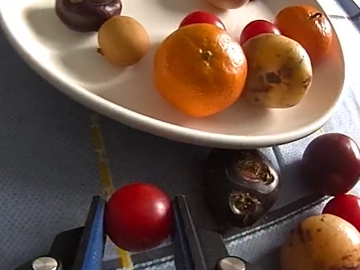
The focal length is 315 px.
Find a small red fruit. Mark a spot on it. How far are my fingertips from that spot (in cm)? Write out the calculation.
Where the fingertips would meet: at (136, 211), depth ~ 13.1 cm
Small red fruit: at (139, 217), depth ~ 11.1 cm
Forward = object depth - fingertip depth = 11.1 - 13.1 = -2.0 cm
Right of the fingertips ~ 0.1 cm
Down from the fingertips ~ -0.3 cm
Distance = sqrt(forward**2 + right**2 + down**2) = sqrt((-2.0)**2 + 0.1**2 + (-0.3)**2) = 2.0 cm
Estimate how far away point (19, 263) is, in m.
0.126
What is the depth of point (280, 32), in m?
0.188
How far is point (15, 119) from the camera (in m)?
0.162
